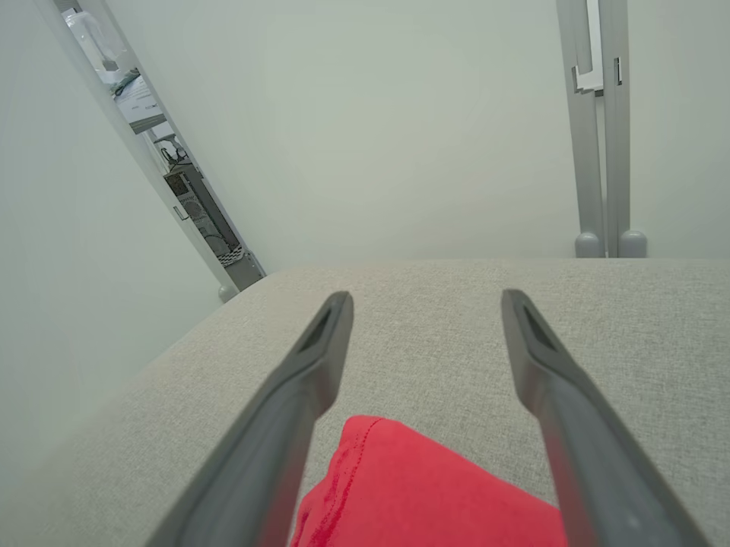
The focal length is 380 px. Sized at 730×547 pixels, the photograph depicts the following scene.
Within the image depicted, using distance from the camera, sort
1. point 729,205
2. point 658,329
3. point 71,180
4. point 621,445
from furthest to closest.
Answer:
1. point 71,180
2. point 729,205
3. point 658,329
4. point 621,445

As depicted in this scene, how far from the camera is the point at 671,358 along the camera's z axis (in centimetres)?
21.5

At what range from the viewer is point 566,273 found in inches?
13.25

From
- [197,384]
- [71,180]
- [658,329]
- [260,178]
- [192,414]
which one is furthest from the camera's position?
[260,178]

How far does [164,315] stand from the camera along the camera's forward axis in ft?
2.955

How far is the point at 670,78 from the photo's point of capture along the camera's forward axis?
429 millimetres

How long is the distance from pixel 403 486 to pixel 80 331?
82.4 centimetres

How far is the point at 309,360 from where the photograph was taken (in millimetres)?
85

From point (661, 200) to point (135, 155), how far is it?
99.7 cm

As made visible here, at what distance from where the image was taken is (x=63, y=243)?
0.752 m

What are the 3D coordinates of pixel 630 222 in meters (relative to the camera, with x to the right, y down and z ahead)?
(0.427, -0.083, 0.554)

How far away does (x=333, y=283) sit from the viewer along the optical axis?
50.1 cm

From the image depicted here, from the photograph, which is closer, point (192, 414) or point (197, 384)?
point (192, 414)

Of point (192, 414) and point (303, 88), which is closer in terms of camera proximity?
point (192, 414)

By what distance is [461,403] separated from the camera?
25.4cm

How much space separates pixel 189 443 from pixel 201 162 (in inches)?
36.04

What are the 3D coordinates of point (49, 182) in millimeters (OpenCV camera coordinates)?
(-572, -166, 732)

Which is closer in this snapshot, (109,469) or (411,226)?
(109,469)

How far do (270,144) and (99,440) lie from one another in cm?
69.3

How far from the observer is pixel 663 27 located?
406 mm

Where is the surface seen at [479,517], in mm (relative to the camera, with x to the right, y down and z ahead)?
(49, 105, 154)

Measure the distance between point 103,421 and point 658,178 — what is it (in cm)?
78.3

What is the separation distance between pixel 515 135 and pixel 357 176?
35.0cm
